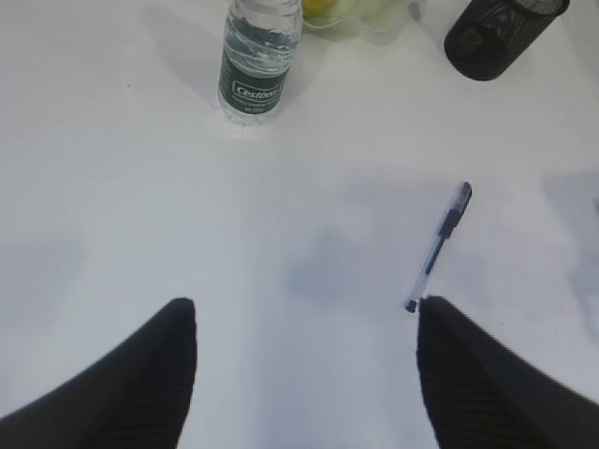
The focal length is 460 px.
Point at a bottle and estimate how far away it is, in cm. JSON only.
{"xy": [263, 28], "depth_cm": 33.3}
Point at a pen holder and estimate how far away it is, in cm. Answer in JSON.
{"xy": [491, 33], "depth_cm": 47.5}
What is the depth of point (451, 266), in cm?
43.7
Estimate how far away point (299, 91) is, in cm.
46.7
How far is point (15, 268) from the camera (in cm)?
35.1
